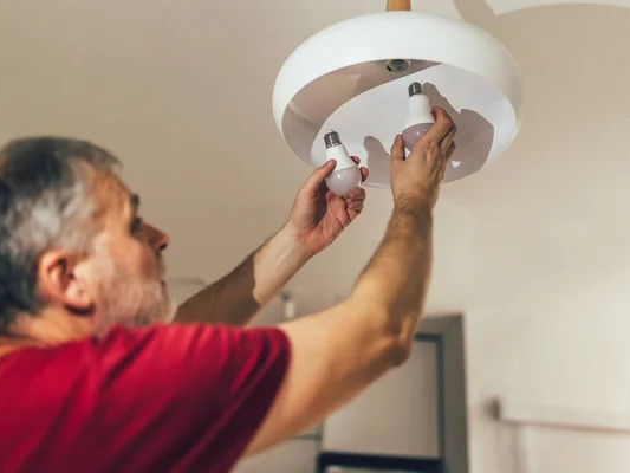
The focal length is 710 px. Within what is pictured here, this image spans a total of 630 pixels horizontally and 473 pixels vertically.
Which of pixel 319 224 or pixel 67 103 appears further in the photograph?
pixel 67 103

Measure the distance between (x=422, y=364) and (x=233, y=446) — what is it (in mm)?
1225

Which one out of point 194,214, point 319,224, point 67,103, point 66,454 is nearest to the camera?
point 66,454

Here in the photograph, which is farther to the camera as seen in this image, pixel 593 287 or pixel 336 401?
pixel 593 287

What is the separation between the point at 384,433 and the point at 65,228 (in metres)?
1.20

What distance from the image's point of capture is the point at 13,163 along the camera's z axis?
0.67m

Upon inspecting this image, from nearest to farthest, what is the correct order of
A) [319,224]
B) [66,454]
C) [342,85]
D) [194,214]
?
[66,454], [342,85], [319,224], [194,214]

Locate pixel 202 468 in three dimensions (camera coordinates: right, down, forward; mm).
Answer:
(-89, 183, 563)

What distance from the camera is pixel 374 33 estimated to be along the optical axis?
67 cm

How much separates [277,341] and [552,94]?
0.65 metres

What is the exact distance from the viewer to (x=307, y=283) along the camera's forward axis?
164 centimetres

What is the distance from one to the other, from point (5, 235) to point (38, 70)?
19.7 inches

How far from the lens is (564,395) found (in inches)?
59.1

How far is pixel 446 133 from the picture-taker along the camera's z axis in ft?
2.46

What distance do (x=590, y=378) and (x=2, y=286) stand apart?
48.8 inches

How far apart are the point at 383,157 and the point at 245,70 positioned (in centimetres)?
29

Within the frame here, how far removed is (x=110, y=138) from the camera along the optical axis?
1.20 meters

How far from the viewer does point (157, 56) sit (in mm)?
1015

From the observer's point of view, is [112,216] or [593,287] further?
[593,287]

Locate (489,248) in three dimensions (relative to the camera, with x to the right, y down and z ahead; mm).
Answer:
(356, 25, 1457)

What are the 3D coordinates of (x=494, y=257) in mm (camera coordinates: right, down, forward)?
(371, 43, 1480)

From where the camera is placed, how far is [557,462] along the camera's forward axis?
4.81 feet

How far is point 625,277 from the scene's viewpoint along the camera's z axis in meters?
1.46
